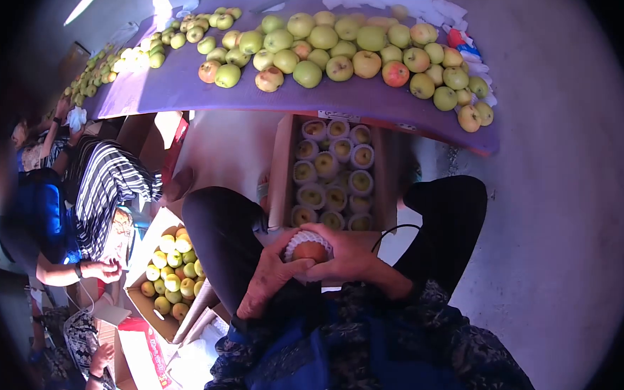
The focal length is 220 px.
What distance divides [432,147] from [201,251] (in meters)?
0.983

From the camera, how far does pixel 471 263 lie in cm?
49.8

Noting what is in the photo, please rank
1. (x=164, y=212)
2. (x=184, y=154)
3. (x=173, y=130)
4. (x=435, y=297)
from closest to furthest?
(x=435, y=297)
(x=164, y=212)
(x=173, y=130)
(x=184, y=154)

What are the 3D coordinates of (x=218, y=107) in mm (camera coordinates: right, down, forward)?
(-236, -221, 483)

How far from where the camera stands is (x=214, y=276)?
36.8cm

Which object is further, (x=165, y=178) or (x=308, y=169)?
(x=165, y=178)

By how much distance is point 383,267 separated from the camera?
0.298m

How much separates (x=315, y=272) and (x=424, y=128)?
1.341ft

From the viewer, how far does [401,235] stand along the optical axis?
0.835 m

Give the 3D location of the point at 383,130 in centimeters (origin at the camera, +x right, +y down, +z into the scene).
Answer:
(21.8, -19.7, 61.7)

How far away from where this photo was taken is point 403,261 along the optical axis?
0.445 meters

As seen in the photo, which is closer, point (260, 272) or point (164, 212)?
point (260, 272)

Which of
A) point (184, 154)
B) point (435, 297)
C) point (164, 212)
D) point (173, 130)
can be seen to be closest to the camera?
point (435, 297)

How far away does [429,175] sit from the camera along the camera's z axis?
0.865 meters

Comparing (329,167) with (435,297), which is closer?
(435,297)

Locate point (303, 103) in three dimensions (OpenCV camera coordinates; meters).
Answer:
(-0.020, -0.212, 0.476)

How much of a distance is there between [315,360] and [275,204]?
0.478 metres

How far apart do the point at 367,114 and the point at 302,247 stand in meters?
0.330

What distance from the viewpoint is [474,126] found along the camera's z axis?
1.265 feet

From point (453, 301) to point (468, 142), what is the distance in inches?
19.49

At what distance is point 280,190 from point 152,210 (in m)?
0.794

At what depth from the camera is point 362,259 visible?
29.8cm

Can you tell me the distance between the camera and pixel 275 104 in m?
0.479
